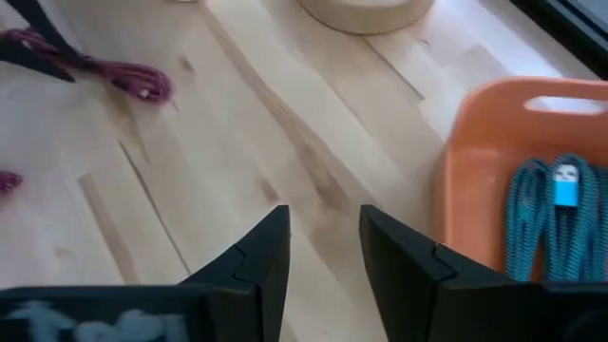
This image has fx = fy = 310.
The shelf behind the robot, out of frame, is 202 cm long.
What is the depth value of the point at (274, 151)? Answer: 25.1cm.
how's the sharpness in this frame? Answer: a bit soft and blurry
Determine the distance from the orange bin at (494, 161) to the point at (114, 201). Answer: 29.9cm.
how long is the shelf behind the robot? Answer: 202 cm
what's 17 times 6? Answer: 17 times 6 is 102.
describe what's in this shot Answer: A black gripper over a light wood surface, with an orange bin holding a teal cable on the right, dark red cord bundles on the left and part of a round beige object at the top.
Compute the depth of the orange bin at (494, 161) in camera coordinates. Answer: 23.3cm.
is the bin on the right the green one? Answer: No, the bin on the right is orange.
